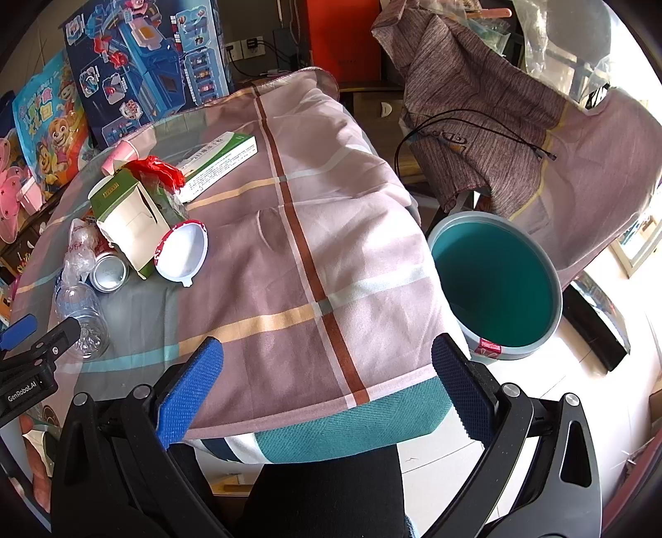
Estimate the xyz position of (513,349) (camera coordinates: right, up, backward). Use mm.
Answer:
(212, -95, -222)

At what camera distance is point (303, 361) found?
0.605 ft

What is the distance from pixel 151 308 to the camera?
221 millimetres

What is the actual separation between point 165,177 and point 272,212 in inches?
5.33

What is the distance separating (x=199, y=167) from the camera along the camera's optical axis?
0.314 m

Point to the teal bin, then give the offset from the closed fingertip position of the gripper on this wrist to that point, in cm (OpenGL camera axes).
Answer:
[496,285], offset (31.9, 0.1, -27.6)

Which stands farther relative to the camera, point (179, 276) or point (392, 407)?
point (179, 276)

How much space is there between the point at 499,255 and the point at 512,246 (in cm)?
3.3

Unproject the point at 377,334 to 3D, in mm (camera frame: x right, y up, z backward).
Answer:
(39, -53, -191)

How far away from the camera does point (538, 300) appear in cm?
29.9

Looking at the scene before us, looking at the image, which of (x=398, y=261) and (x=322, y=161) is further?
(x=322, y=161)

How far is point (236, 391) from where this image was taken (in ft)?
0.551

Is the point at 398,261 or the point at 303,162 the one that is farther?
the point at 303,162

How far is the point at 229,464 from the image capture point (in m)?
0.519

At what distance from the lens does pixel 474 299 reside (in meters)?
0.464

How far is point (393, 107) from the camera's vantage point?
614 mm

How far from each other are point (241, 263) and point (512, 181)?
1.541ft

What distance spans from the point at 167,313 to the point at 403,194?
0.288 m
